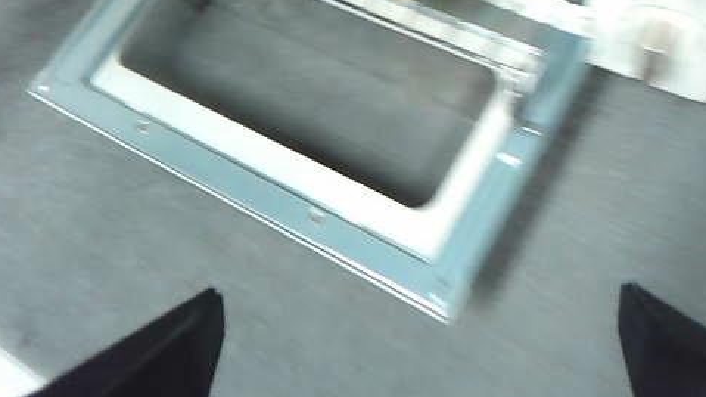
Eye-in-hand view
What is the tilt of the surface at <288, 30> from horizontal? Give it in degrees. 0
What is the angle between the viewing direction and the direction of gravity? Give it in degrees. 24
